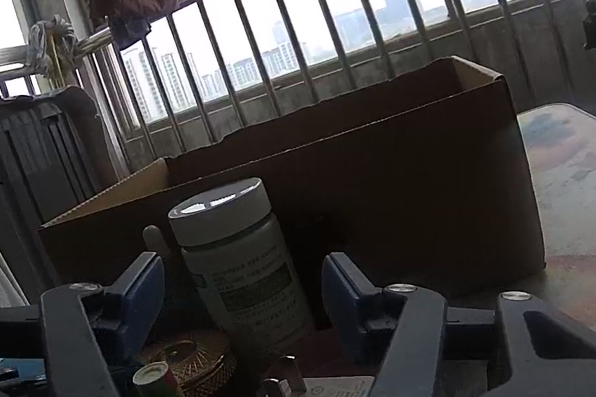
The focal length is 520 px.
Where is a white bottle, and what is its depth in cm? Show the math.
Location: (242, 261)
Opposite edges: (198, 289), (289, 253)
Span in pixels = sqrt((289 - 198)^2 + (289 - 253)^2) = 98 px
Actual span ≈ 5.1 cm
Depth = focal length * actual span / span in pixels = 520 * 5.1 / 98 = 27.1 cm
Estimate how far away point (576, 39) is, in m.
1.615
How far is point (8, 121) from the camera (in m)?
1.249
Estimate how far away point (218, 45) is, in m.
2.070
